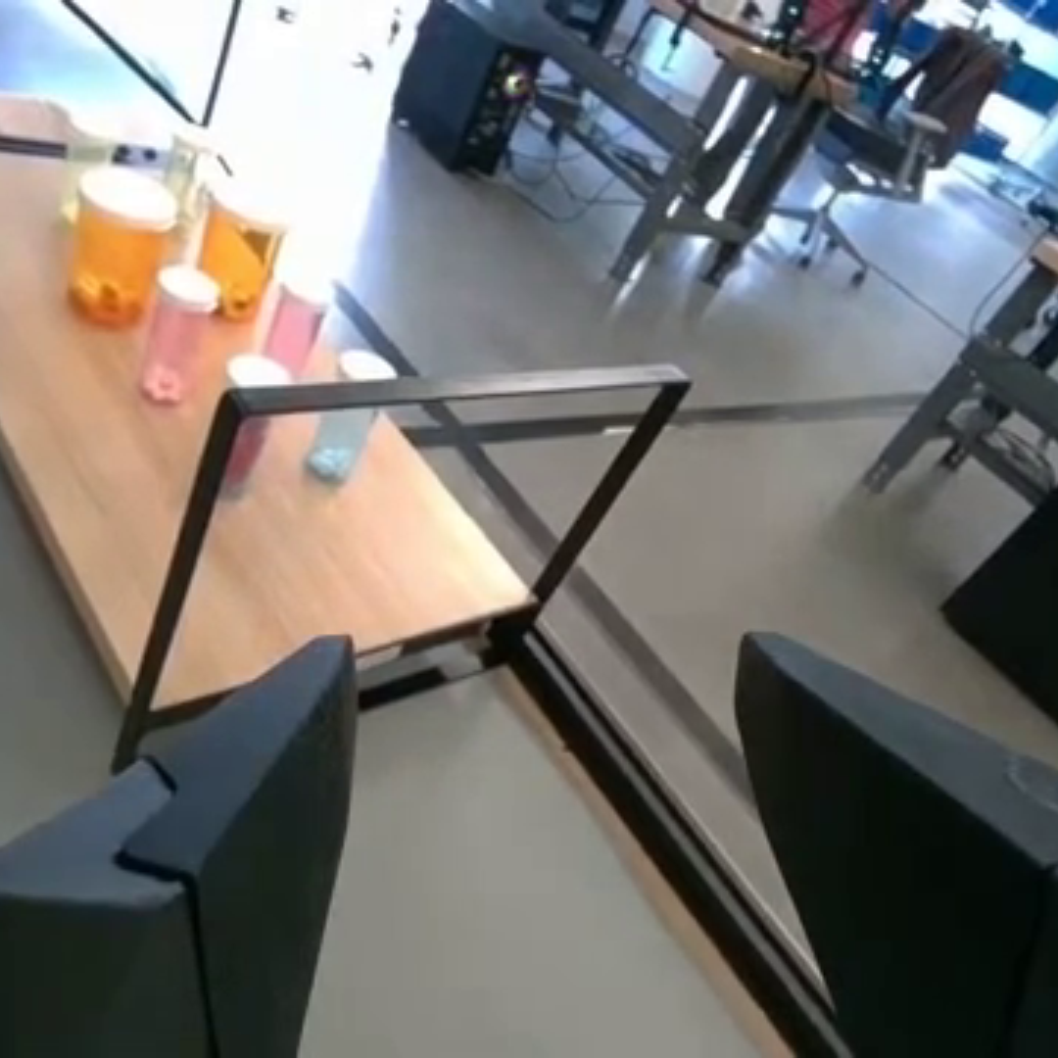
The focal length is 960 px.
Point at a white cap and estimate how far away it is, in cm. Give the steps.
Position in the image: (121, 192)
Opposite edges: (81, 176), (175, 217)
Size in pixels = sqrt((175 - 81)^2 + (217 - 176)^2) = 103 px
True size: about 4.7 cm
Depth = focal length * true size / size in pixels = 960 * 4.7 / 103 = 43.8 cm
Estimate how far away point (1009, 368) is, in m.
2.512
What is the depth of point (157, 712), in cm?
33.3
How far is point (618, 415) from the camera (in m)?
2.630
